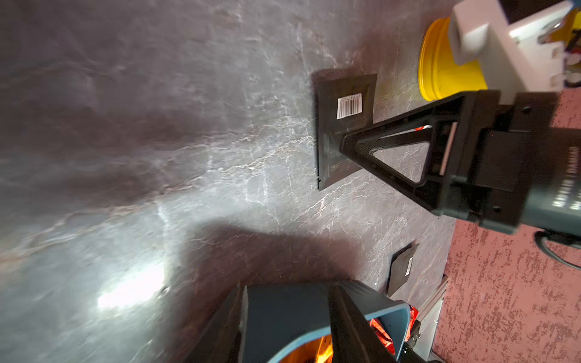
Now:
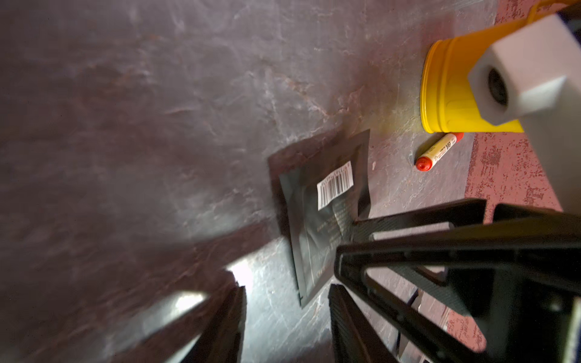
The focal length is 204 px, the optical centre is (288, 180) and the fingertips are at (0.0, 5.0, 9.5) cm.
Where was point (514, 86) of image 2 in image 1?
[461, 30]
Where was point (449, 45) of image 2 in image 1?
[443, 23]
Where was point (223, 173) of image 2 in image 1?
[270, 83]
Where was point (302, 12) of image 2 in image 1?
out of view
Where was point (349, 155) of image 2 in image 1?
[361, 89]
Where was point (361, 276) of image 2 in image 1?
[355, 147]
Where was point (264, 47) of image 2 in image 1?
[298, 8]
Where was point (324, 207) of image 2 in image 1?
[340, 118]
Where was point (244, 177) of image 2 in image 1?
[281, 90]
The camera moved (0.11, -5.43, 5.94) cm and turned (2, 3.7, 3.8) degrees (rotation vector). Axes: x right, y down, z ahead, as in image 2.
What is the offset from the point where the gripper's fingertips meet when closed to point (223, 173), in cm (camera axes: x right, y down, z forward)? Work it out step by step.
Match in image 1: (270, 83)
Lens distortion: small, but non-square pixels can throw off triangulation
Depth by eye ≈ 8.4 cm
Right of the camera = (x − centre x) × depth ÷ focal length = (223 − 288) × 8.4 ÷ 204 = -2.7 cm
Down from the camera = (y − centre y) × depth ÷ focal length = (173 − 180) × 8.4 ÷ 204 = -0.3 cm
From the fingertips = (right, down, depth) − fingertips = (-2.7, -0.3, 8.4) − (0.0, 5.0, 9.5) = (-2.7, -5.3, -1.1) cm
Between the fingers? no
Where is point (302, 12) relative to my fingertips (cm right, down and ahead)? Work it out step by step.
Match in image 1: out of view, so can't triangulate
Depth by eye ≈ 9.8 cm
Right of the camera ≈ 0.7 cm
Down from the camera ≈ -7.6 cm
From the fingertips = (right, down, depth) − fingertips = (0.7, -7.6, 9.8) − (0.0, 5.0, 9.5) = (0.7, -12.6, 0.3) cm
Between the fingers? no
